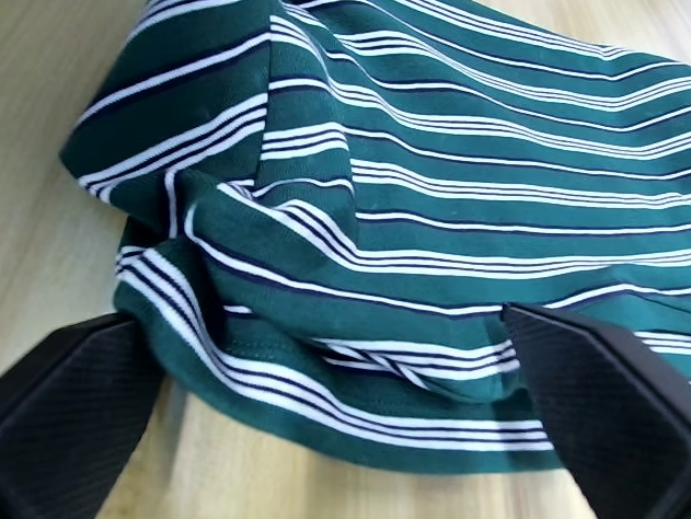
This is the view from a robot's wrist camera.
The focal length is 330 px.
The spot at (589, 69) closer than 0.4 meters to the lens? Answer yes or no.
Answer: yes
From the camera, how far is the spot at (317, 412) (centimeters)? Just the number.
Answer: 9.0
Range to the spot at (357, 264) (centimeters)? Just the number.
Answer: 11.0
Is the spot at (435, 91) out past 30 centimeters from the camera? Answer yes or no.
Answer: no
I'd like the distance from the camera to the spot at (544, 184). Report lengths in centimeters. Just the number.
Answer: 15.9
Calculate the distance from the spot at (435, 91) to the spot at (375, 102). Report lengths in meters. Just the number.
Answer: 0.036
